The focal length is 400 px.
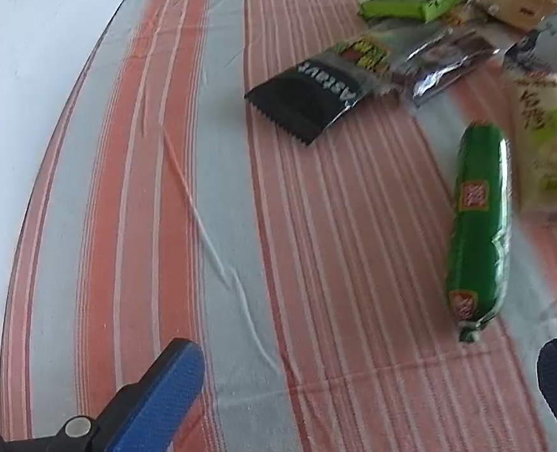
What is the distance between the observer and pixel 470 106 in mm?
191

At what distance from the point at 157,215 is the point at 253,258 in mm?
48

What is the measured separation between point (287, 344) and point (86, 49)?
236mm

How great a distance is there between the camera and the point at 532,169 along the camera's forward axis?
155mm

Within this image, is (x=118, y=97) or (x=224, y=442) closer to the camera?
(x=224, y=442)

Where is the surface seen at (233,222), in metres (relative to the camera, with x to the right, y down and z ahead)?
(-0.019, -0.001, 0.161)

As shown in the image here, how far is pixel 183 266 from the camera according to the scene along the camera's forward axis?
0.500 feet

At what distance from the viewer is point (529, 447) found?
10.3 cm

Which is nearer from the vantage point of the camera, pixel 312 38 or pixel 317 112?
pixel 317 112

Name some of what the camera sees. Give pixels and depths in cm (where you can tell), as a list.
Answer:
- green bar (415, 4): 20.7 cm
- striped tablecloth (119, 197): 17.3 cm
- white pouch (556, 40): 17.1 cm
- yellow-green pack (548, 145): 15.5 cm
- dark clear packet (446, 61)
- green sausage (479, 228): 12.9 cm

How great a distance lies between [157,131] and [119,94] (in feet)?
0.156

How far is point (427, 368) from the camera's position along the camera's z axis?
0.408 feet

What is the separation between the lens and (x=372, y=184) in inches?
6.55

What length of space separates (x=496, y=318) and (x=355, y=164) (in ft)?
0.294

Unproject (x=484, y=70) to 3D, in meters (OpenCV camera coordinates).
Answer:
(0.124, -0.100, 0.209)

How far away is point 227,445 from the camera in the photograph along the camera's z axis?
0.117 meters

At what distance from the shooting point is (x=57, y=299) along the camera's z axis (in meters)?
0.148

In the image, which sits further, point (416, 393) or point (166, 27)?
point (166, 27)
